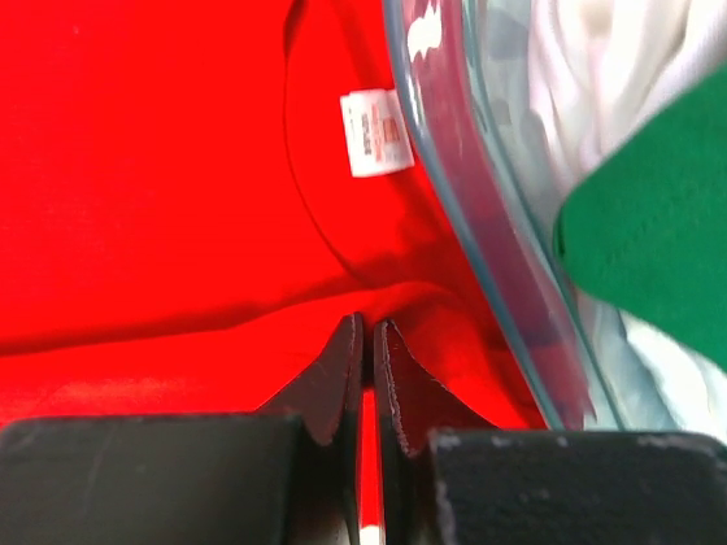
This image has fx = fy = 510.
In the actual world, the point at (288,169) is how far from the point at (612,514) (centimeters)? About 17.4 centimeters.
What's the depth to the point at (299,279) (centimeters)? About 20.8 centimeters.
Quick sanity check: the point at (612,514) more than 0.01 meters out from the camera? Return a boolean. True
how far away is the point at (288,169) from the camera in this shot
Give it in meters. About 0.190 meters.
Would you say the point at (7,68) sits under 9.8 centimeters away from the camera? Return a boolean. False
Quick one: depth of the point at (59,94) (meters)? About 0.204 meters.
